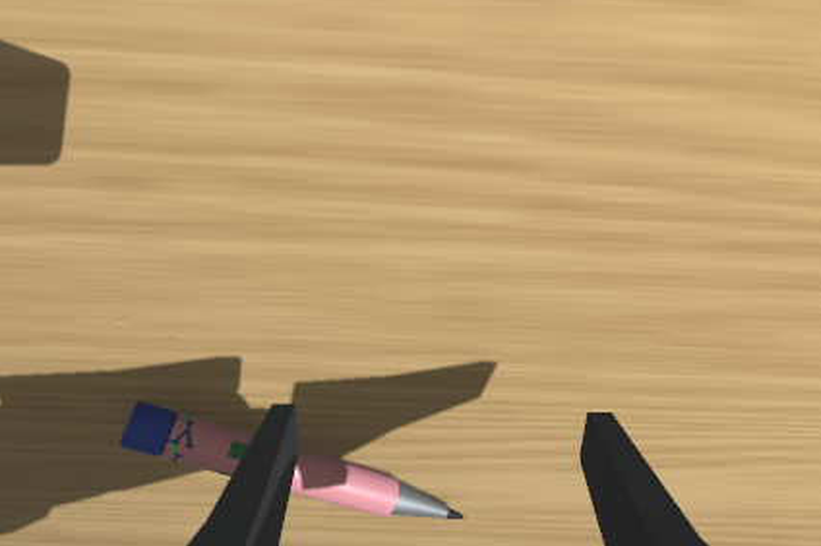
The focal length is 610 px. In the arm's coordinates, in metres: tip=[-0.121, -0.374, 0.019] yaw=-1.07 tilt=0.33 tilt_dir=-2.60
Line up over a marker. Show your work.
Marker: at (310, 473)
Going straight down, the gripper lands at: (436, 333)
Error right in the image ≈ -0.046 m
Error up in the image ≈ -0.071 m
Image right, in the arm's axes = (cos(yaw), sin(yaw)) = (cos(-1.07), sin(-1.07)) = (0.480, -0.877)
Image up, in the arm's axes = (-sin(yaw), cos(yaw)) = (0.877, 0.480)
Move = error right × image right + error up × image up = -0.046 × (0.480, -0.877) + (-0.071) × (0.877, 0.480) = (-0.084, 0.006) m
Goal = tip + move = (-0.121, -0.374) + (-0.084, 0.006) = (-0.205, -0.368) m
Distance to move = √((-0.084)² + 0.006²) = 0.084 m
Lined up before the move (within 0.02 m)? 0.084 ≥ 0.02, so no
